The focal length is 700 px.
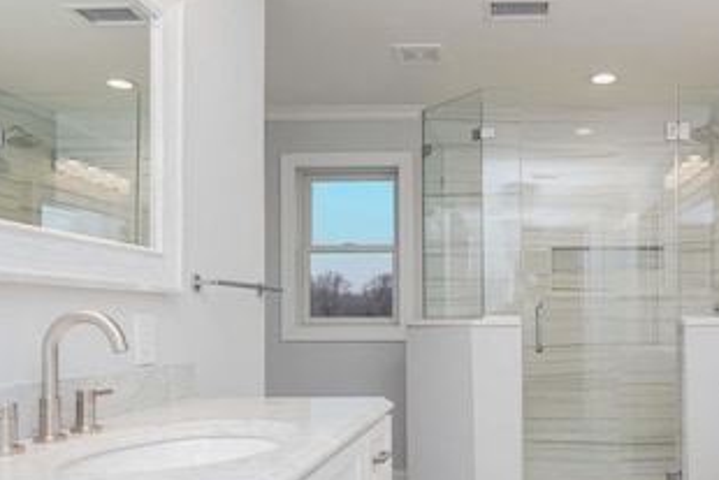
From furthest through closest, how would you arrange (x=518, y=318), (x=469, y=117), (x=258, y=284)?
(x=469, y=117) > (x=518, y=318) > (x=258, y=284)

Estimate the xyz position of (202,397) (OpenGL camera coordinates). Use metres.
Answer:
(-0.43, -0.45, -2.05)

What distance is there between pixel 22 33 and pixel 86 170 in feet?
0.92

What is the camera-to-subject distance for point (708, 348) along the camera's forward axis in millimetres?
2936

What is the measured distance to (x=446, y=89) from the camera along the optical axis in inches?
161

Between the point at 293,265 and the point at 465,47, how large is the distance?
73.1 inches

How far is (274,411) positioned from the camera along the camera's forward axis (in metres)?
1.64

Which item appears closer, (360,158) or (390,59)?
(390,59)

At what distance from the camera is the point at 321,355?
4.51m

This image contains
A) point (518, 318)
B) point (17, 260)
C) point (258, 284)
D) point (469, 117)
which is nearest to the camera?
point (17, 260)

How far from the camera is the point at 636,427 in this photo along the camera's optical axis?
352cm

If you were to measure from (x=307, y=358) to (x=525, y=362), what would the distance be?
1.52 m

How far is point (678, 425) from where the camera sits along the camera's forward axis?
10.1 feet

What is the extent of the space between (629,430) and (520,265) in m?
1.10

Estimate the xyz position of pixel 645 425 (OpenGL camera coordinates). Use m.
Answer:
(1.54, -1.00, -3.46)

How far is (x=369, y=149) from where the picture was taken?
15.0ft

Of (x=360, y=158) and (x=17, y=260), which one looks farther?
(x=360, y=158)

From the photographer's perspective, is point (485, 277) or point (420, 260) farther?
point (420, 260)

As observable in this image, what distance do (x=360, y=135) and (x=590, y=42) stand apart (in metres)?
1.77

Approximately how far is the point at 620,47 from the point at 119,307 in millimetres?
2569

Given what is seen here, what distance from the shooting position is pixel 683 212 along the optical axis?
3632mm

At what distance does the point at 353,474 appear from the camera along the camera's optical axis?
1474 mm

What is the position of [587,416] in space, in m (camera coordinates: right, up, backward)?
(1.29, -0.99, -3.70)
